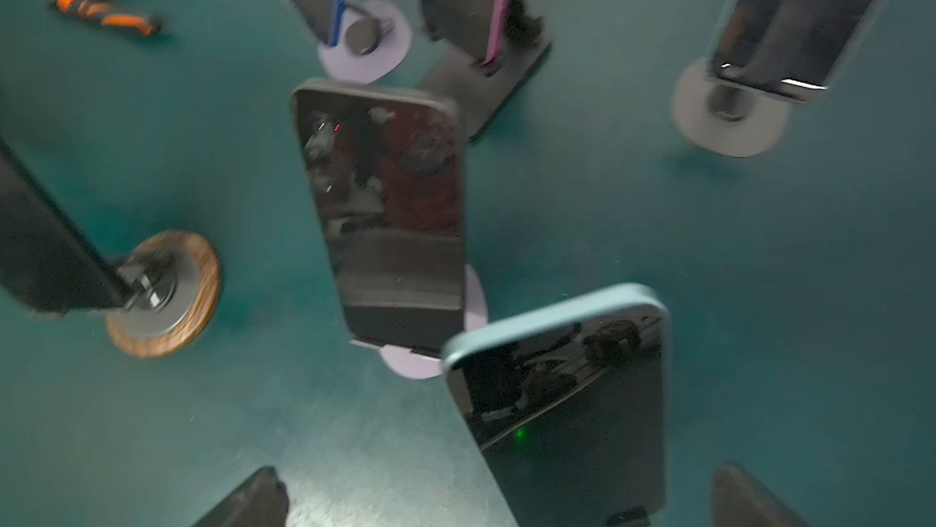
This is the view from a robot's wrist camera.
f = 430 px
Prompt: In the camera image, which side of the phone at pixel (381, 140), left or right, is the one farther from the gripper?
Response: left

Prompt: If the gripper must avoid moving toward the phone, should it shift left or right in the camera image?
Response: right

